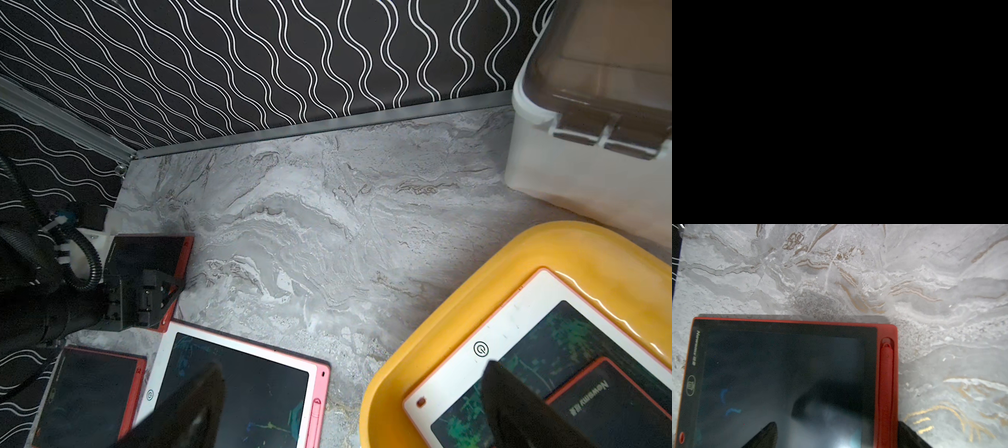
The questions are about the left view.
Question: How deep is the larger white-framed tablet at pixel <457, 365> relative to the fingertips, in the gripper's pointing direction? Use inches. Answer in a sentence.
Answer: The approach depth from the fingertips to the larger white-framed tablet at pixel <457, 365> is about 4.4 inches.

Question: Where is the larger white-framed tablet at pixel <457, 365> left-right relative to the gripper fingers, and how far? Use inches. Answer in a sentence.
Answer: The left/right displacement of the larger white-framed tablet at pixel <457, 365> relative to the tool tip is 3.9 inches right.

